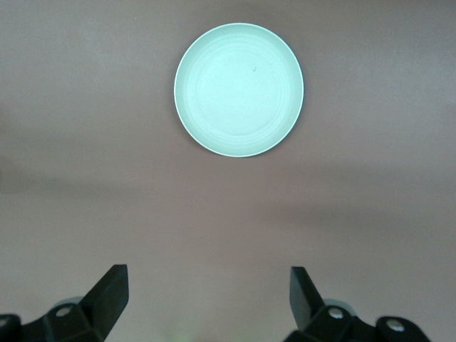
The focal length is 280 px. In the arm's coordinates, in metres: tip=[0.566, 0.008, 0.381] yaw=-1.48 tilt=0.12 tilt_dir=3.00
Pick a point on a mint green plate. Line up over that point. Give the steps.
Mint green plate: at (239, 83)
Spot straight below the gripper: (227, 157)
Error right in the picture ~ 0.023 m
Error up in the picture ~ 0.136 m
Picture right, in the arm's axes = (cos(yaw), sin(yaw)) = (cos(-1.48), sin(-1.48)) = (0.091, -0.996)
Picture up, in the arm's axes = (-sin(yaw), cos(yaw)) = (0.996, 0.091)
Move = error right * picture right + error up * picture up = 0.023 * (0.091, -0.996) + 0.136 * (0.996, 0.091) = (0.138, -0.011) m
Goal = tip + move = (0.566, 0.008) + (0.138, -0.011) = (0.704, -0.003) m
Distance to move = sqrt(0.138**2 + (-0.011)**2) = 0.138 m
Lined up before the move (within 0.02 m)? 0.138 >= 0.02, so no
